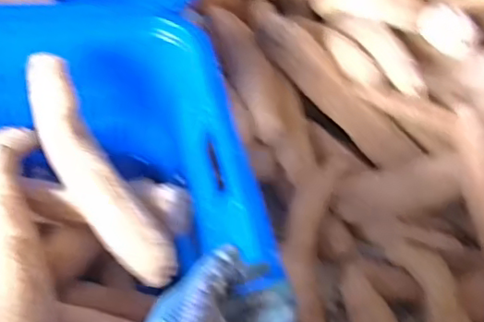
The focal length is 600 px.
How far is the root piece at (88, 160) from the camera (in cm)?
79.4
